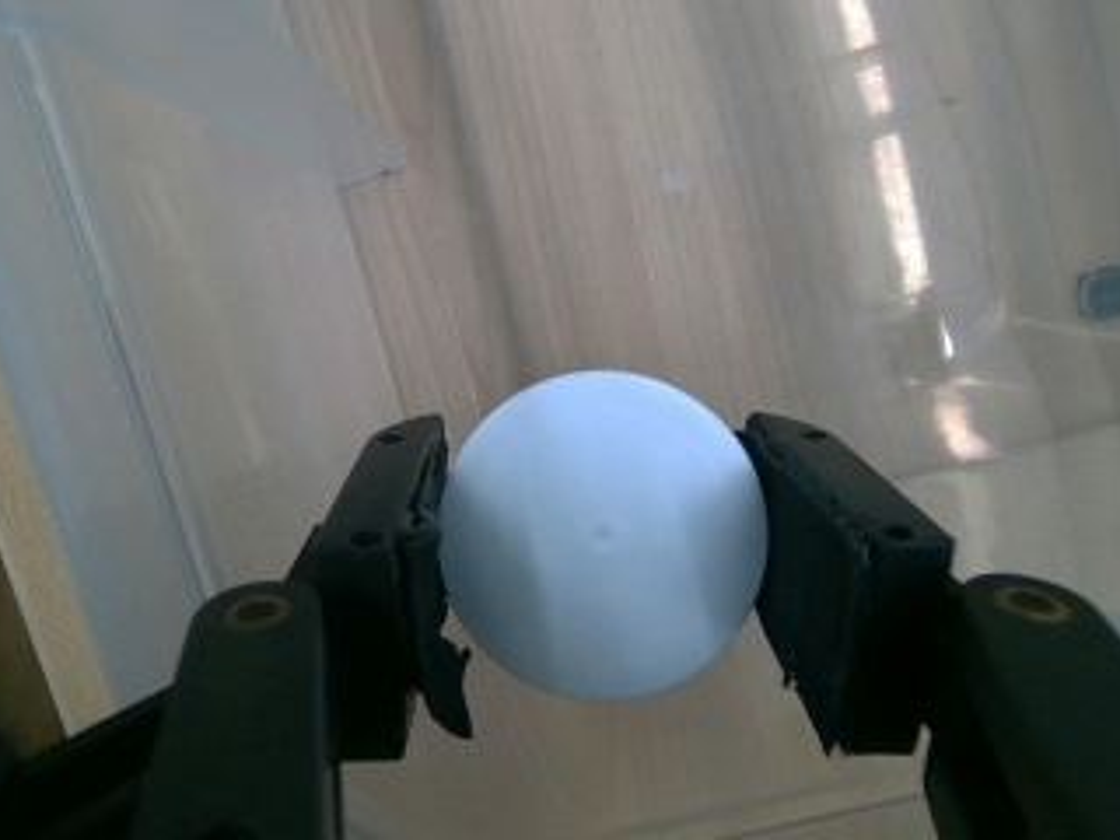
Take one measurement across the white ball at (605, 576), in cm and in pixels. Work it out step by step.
Actual size: about 3.8 cm
Endpoints: (605, 372), (605, 698)
Size in the image = 698 - 372 = 326 px
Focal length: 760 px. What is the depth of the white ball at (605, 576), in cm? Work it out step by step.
Distance = focal length * actual size / size in the image = 760 * 3.8 / 326 = 8.9 cm
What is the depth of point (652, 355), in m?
0.160
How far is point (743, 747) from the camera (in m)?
0.173
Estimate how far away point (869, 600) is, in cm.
7.1
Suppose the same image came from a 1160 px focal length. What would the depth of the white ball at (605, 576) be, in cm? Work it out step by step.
Distance = focal length * actual size / size in the image = 1160 * 3.8 / 326 = 13.5 cm
